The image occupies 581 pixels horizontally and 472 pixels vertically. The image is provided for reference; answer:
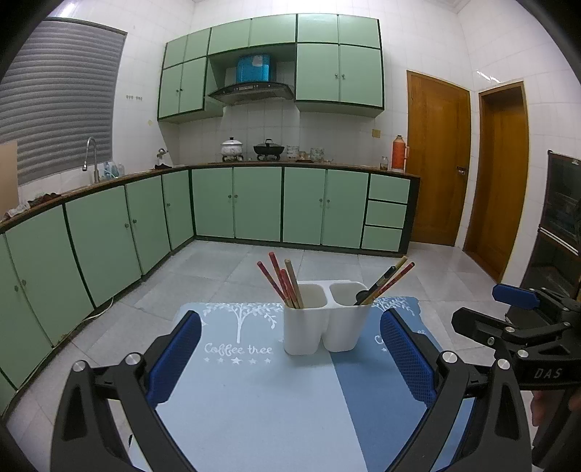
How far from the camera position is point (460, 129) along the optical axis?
5.680 ft

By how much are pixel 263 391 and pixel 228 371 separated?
0.07 m

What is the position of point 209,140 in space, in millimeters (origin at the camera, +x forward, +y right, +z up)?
(2294, -958, 1258)

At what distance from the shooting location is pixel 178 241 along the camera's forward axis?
6.182ft

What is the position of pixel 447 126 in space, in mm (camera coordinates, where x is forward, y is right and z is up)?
(1767, 1766, 1354)

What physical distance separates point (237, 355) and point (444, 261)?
89.44 inches

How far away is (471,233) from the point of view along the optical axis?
204.0 centimetres

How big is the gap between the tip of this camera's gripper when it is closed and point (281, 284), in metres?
0.16

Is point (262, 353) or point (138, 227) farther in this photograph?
point (138, 227)

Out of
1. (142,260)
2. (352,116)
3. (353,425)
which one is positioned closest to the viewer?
(353,425)

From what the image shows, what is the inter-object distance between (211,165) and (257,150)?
460mm

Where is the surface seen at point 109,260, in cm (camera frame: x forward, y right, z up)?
(107.6, -116.2, -8.4)

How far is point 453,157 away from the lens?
1.89 metres

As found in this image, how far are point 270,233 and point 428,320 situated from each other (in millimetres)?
1505

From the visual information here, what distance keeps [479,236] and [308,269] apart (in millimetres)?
2238

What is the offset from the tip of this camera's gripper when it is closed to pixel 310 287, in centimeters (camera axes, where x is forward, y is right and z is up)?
(25.9, 3.5, -3.7)

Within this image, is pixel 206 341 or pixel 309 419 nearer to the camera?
pixel 309 419

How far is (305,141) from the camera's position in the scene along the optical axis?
2.16m

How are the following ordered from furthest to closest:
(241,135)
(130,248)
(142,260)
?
1. (241,135)
2. (142,260)
3. (130,248)

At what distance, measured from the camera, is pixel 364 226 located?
1.88 metres

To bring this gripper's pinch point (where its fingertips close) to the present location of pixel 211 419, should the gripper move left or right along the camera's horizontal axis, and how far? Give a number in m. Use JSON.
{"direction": "left", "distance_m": 0.117}

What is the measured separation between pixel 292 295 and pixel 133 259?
149.3 cm

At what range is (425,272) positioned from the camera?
169.9 cm

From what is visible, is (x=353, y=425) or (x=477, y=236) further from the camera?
(x=477, y=236)

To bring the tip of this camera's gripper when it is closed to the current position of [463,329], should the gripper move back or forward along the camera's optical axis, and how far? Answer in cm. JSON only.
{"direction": "back", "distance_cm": 2.1}

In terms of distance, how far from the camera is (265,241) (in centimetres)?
210.1

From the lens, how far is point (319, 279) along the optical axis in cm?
159.3
